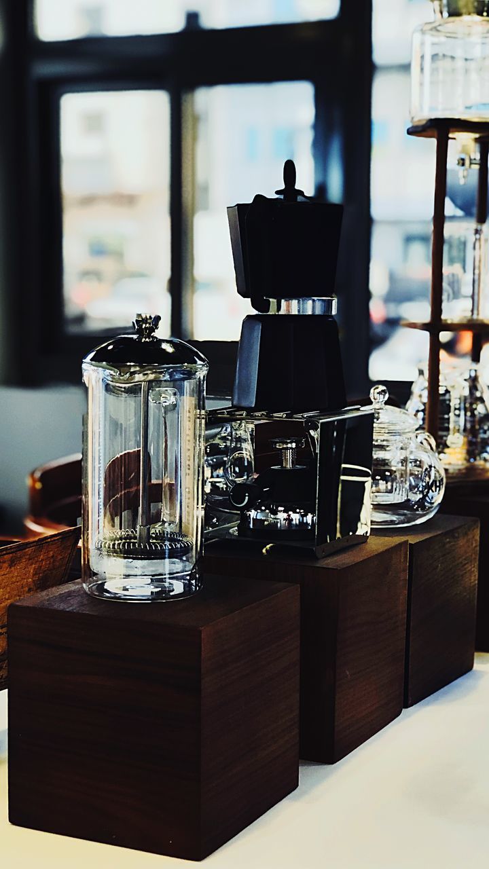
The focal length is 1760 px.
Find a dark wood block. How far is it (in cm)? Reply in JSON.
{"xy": [152, 714], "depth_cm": 124.9}
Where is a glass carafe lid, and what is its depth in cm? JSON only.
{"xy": [390, 415], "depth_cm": 166.9}
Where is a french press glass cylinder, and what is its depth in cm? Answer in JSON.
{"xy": [142, 468], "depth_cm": 134.4}
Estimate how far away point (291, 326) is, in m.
1.510
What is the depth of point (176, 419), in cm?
136.7
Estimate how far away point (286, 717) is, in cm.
135.1
